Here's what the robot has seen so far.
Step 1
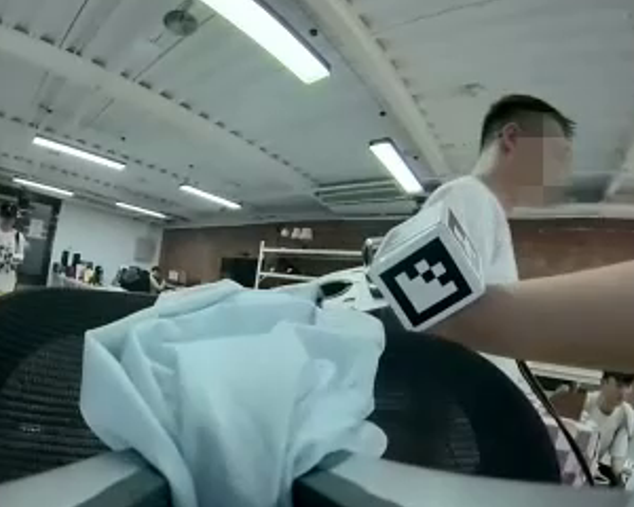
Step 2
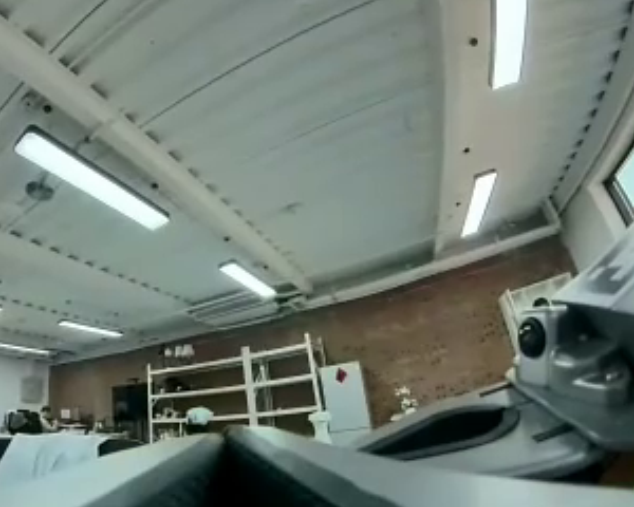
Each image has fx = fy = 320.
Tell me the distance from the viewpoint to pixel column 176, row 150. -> Maybe 2.10 m.
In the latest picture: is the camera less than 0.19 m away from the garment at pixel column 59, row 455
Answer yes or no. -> No.
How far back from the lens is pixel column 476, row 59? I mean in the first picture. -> Roughly 2.13 m.
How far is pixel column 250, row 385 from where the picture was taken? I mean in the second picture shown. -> The camera is 4.30 m from pixel column 250, row 385.
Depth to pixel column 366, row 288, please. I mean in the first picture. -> About 0.32 m.
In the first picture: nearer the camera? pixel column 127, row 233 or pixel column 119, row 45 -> Pixel column 119, row 45, it seems.
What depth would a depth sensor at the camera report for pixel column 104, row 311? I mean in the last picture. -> I'd estimate 4.31 m.
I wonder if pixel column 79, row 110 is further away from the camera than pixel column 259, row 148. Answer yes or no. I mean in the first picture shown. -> No.
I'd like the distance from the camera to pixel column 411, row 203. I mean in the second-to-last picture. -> 4.62 m.
